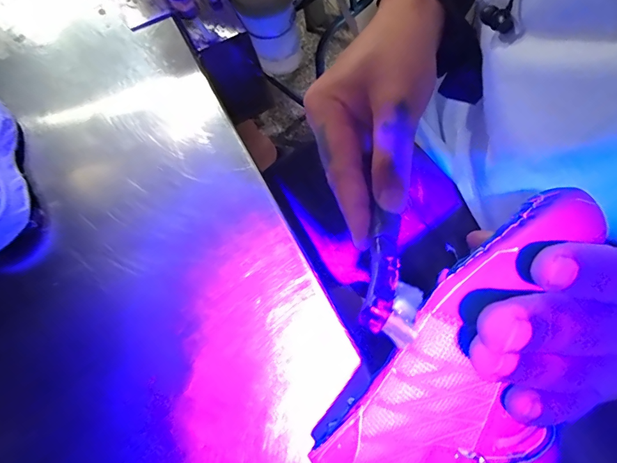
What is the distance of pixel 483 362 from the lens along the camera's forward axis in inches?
5.16

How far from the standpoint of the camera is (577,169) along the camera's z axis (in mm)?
184

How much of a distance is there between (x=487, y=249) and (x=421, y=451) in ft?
0.322

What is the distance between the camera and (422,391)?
180mm

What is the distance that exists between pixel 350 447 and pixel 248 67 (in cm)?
47.3

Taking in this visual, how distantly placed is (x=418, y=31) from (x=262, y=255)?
0.199 m

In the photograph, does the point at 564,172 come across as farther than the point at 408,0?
No

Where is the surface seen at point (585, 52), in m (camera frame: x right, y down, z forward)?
(0.136, -0.088, 0.170)

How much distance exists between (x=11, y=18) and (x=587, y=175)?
57.6 cm

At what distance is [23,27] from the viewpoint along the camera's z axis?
0.458 m

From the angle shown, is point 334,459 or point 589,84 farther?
point 334,459

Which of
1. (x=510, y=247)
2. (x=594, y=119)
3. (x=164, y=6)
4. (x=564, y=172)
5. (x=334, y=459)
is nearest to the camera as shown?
(x=510, y=247)

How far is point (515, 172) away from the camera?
223 mm

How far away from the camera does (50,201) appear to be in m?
0.381

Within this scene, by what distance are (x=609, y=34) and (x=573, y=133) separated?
0.158 ft

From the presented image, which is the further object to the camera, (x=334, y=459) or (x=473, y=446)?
(x=334, y=459)

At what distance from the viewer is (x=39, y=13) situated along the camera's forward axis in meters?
0.466

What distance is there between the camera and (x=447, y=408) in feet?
0.579

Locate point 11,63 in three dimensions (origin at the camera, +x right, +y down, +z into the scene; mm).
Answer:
(-298, -175, 443)

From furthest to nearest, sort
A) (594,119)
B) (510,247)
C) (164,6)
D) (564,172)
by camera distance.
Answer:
1. (164,6)
2. (564,172)
3. (594,119)
4. (510,247)

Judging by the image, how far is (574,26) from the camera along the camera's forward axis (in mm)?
173

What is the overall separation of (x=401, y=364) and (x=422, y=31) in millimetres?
192

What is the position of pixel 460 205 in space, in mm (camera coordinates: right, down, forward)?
(143, -24, 355)
